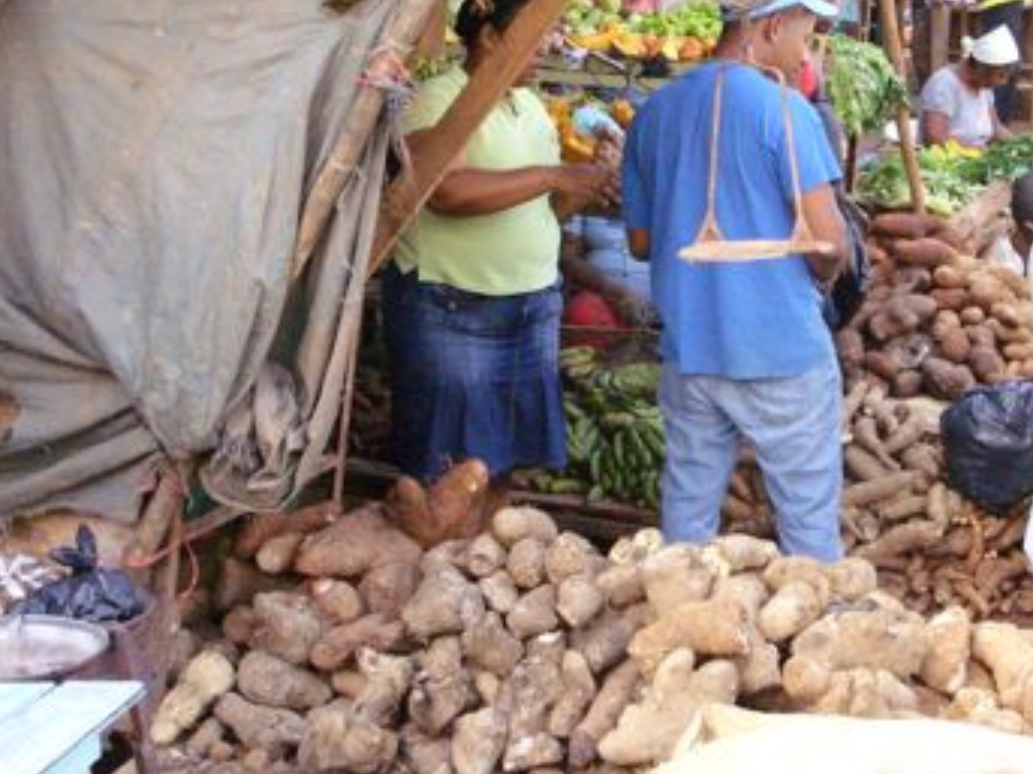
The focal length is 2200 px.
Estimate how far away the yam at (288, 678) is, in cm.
548.4
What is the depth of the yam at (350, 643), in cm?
552.7
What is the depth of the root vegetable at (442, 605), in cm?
552.7
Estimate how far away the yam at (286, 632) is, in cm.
557.8
